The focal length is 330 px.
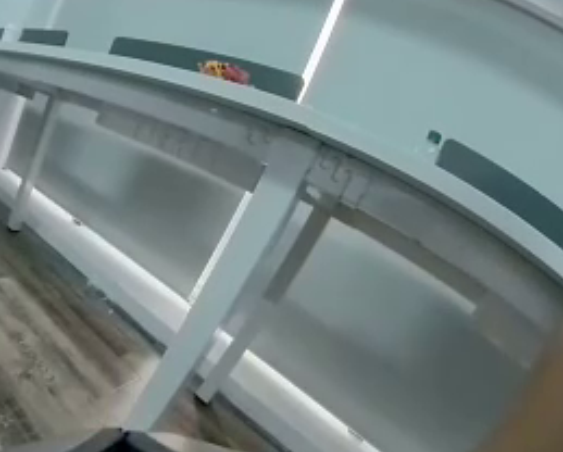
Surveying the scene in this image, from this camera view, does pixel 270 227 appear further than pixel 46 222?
No

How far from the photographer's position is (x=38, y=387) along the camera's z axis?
565 millimetres

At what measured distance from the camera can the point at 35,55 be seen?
0.512m

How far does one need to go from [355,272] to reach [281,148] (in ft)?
2.852

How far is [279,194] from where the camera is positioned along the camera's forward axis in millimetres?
430

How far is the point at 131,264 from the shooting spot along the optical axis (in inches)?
55.86

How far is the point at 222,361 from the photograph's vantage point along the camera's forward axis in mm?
952

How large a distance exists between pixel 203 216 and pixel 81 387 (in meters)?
0.853

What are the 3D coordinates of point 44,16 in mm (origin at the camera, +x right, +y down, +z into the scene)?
(-1369, -1492, 1631)

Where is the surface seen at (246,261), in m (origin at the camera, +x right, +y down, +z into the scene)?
(-0.043, 0.046, 0.435)

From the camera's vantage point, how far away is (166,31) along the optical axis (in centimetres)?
146.8

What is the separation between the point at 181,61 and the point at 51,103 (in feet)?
2.148

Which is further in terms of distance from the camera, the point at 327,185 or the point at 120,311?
the point at 120,311

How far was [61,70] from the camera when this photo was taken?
1.716ft

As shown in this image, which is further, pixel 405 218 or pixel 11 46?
pixel 11 46

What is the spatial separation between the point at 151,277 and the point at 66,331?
0.587 metres

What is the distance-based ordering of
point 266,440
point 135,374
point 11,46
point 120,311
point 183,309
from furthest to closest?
1. point 183,309
2. point 120,311
3. point 266,440
4. point 135,374
5. point 11,46

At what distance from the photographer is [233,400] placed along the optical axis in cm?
104.4

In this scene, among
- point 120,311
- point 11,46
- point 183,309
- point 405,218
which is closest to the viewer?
point 405,218

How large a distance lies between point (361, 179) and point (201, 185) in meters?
1.060

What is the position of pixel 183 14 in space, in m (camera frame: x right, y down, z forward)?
(-0.376, -1.036, 1.452)

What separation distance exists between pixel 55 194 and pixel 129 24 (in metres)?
1.052

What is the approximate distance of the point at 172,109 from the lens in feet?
1.547
